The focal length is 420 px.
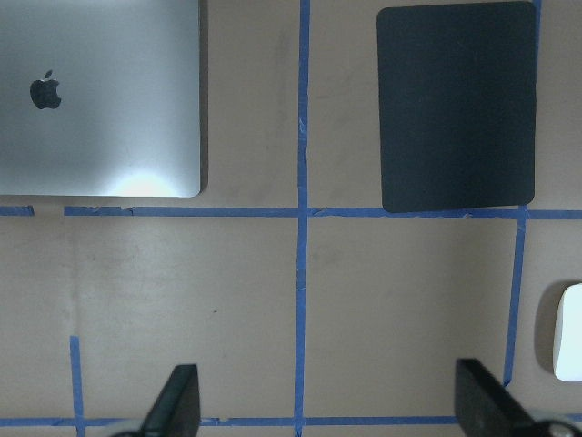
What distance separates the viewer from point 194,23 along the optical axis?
41.4 centimetres

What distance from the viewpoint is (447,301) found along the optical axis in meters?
0.465

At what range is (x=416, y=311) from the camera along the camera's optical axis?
0.466 m

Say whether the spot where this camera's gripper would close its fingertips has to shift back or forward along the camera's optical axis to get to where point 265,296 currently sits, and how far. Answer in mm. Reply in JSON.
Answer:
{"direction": "forward", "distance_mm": 298}

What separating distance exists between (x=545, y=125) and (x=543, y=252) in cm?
13.8

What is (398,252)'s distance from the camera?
0.456 metres

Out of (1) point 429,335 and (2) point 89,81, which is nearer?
(2) point 89,81

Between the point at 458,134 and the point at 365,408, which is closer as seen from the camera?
the point at 458,134

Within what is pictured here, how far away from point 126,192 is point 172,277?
101 millimetres

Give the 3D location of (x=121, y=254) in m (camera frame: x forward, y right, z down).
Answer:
(0.446, -0.186, 0.041)

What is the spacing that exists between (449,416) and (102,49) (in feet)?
1.788

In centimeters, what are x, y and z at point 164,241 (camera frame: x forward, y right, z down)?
(44.6, -14.1, 2.8)

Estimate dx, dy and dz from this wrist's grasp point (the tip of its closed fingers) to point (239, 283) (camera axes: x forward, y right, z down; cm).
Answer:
(29.5, -7.2, 1.3)

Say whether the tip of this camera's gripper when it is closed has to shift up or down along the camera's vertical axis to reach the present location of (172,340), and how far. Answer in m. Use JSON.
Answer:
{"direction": "down", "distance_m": 0.076}

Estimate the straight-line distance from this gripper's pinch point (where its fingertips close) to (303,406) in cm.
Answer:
35.2

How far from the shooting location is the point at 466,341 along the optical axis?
0.472 m

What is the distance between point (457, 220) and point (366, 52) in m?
0.202

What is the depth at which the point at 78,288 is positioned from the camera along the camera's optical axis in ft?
1.474

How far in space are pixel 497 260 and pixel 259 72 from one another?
0.326 meters

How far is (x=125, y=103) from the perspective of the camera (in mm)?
421

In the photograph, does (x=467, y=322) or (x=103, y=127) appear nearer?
(x=103, y=127)

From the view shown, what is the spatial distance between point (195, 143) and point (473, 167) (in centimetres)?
29.1

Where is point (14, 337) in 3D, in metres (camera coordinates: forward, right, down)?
(0.454, -0.307, 0.132)

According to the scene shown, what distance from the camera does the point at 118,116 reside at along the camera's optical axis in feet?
1.385

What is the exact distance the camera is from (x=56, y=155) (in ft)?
1.392
